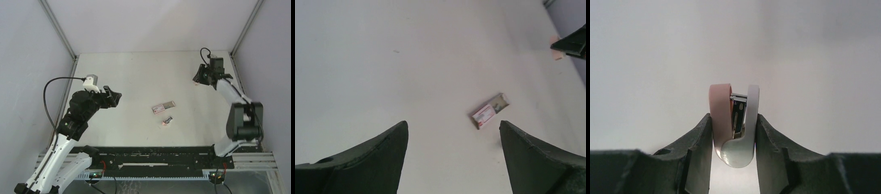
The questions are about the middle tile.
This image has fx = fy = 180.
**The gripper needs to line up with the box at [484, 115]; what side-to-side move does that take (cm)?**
7.2 cm to the right, more or less.

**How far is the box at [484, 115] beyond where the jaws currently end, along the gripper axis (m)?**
0.187 m forward.

